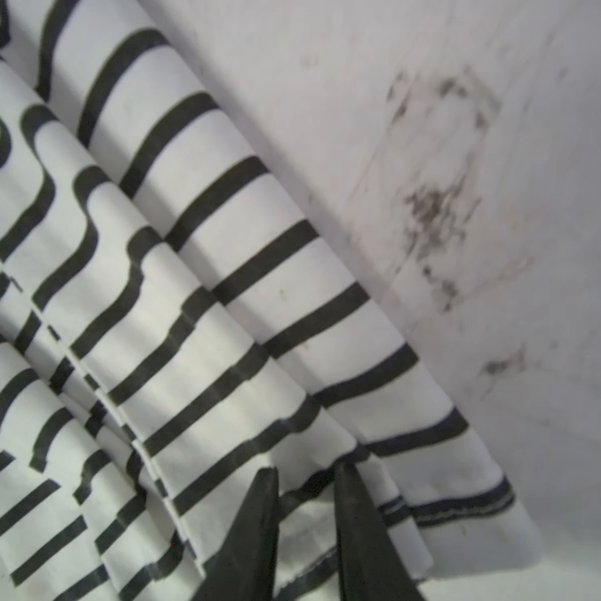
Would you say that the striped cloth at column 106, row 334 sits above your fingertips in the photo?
yes

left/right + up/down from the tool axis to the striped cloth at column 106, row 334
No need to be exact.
left by 2 in and up by 1 in

